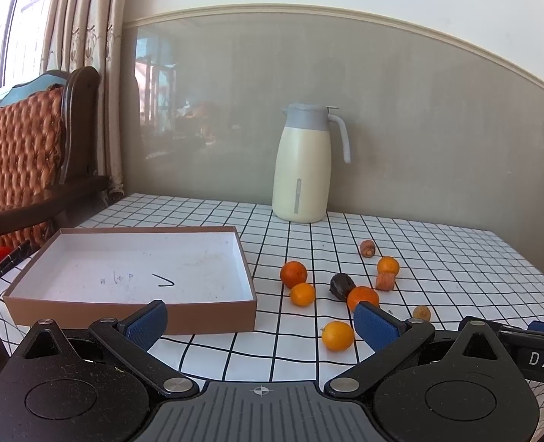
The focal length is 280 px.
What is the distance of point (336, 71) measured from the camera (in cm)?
66.1

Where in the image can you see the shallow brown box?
(132, 310)

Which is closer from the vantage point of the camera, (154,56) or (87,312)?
(87,312)

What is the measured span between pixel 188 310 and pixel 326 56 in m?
0.686

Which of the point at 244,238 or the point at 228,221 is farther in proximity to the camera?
the point at 228,221

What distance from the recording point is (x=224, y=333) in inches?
12.16

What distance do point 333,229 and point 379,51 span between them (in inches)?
19.71

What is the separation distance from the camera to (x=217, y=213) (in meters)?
0.680

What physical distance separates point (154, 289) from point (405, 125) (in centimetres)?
71.4

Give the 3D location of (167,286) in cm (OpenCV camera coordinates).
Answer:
(-14.9, 9.3, 37.9)

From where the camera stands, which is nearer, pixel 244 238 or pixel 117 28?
pixel 244 238

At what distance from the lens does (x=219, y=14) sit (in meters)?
0.632

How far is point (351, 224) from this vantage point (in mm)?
679

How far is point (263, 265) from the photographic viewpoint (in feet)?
1.541

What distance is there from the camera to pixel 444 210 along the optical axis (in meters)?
0.743

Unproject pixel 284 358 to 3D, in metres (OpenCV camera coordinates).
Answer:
(0.015, 0.147, 0.280)

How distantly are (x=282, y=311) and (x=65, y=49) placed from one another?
0.970 meters

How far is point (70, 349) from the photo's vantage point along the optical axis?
6.1cm
